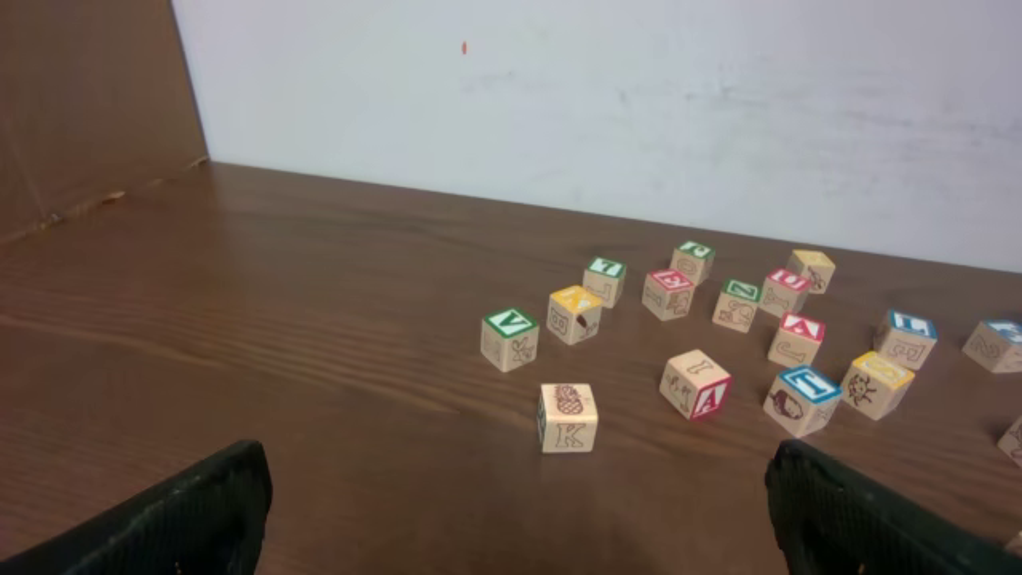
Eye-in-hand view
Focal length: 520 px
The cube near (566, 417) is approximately 3 centimeters in width.
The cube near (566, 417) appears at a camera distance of 29 centimeters.
